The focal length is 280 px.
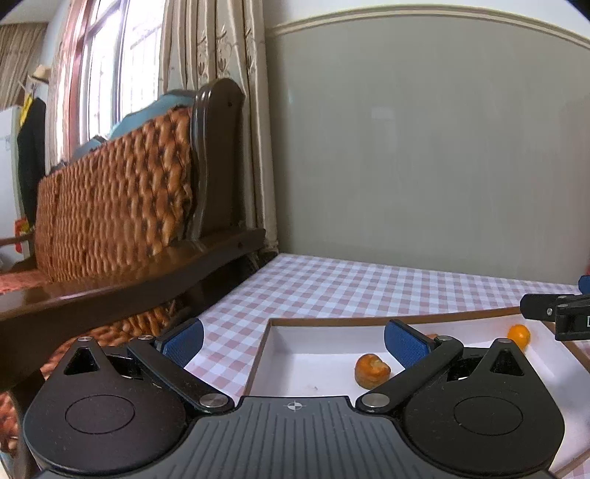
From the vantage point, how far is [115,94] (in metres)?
0.953

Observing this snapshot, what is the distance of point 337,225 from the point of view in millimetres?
591

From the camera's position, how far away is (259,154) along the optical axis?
0.560 meters

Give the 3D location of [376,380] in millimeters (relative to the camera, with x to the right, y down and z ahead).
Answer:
(72, 112, 220)

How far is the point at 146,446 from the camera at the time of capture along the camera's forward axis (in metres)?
0.040

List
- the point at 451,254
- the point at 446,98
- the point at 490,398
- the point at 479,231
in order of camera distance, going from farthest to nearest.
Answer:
the point at 451,254
the point at 479,231
the point at 446,98
the point at 490,398

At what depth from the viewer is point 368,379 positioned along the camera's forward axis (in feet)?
0.730

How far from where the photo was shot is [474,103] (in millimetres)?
384

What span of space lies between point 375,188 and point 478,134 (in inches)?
9.62

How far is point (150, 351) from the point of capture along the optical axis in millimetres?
81

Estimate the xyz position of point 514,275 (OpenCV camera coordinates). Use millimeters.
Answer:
(452, 44, 437)

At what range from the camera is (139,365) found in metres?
0.076

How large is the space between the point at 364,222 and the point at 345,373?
0.374 m

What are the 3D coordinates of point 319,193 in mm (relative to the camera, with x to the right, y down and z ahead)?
(52, -132, 588)

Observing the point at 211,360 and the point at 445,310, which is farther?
the point at 445,310

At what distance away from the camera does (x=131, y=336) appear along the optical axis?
0.572m

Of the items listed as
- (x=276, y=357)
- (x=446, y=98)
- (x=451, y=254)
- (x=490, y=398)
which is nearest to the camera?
(x=490, y=398)

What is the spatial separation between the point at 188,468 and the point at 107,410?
0.028 m

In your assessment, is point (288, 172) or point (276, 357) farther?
point (288, 172)

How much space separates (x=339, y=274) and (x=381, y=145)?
267mm

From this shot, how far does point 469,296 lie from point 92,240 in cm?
93.8

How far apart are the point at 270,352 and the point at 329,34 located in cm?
61.6

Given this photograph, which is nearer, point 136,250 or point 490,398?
point 490,398
